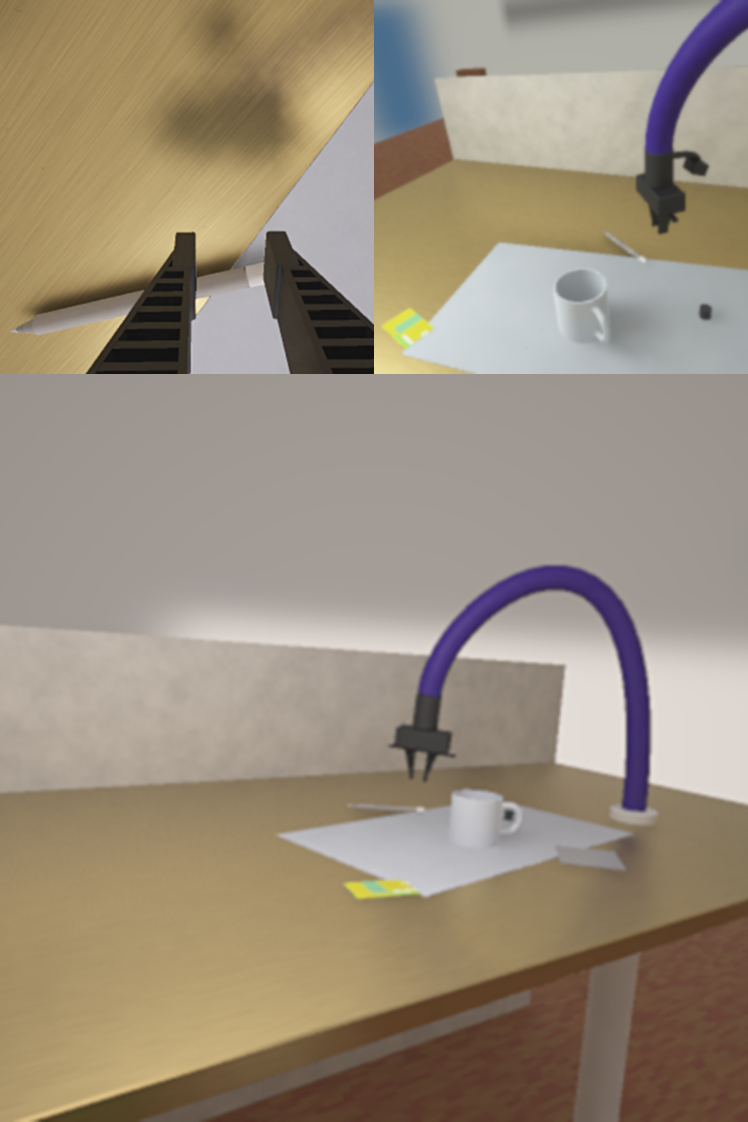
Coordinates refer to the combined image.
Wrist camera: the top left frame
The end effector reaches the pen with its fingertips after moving 1.8 in to the left, 2.4 in down and 1.9 in forward.
